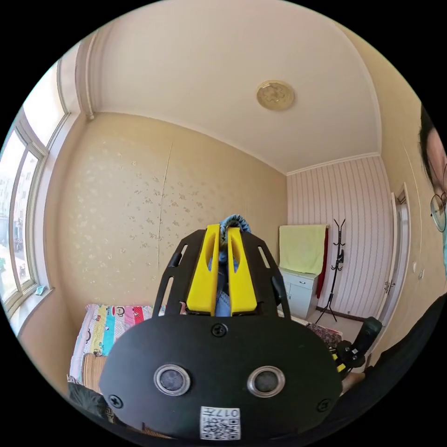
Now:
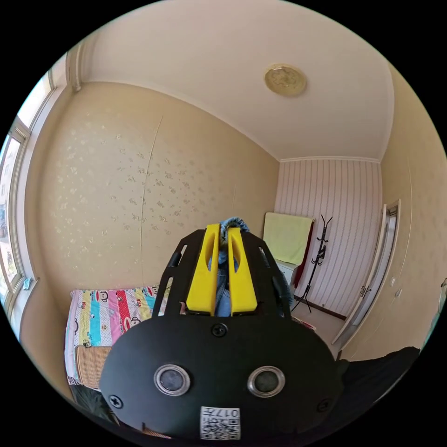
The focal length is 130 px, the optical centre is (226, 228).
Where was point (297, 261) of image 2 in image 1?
[317, 270]
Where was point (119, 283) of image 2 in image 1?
[136, 299]
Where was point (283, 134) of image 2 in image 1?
[284, 147]
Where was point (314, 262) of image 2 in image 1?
[334, 268]
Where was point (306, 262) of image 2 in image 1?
[326, 270]
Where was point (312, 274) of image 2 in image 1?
[334, 282]
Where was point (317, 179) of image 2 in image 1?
[324, 184]
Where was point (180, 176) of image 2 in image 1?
[193, 197]
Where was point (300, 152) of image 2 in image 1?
[304, 162]
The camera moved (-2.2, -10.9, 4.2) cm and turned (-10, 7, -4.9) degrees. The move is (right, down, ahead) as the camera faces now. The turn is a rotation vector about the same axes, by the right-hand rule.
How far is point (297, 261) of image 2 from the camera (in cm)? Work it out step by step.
Match in image 1: (317, 270)
Lens distortion: too large to triangulate
Estimated depth: about 242.6 cm
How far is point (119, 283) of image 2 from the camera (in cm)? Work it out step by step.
Match in image 1: (136, 299)
Lens distortion: too large to triangulate
Estimated depth: about 122.8 cm
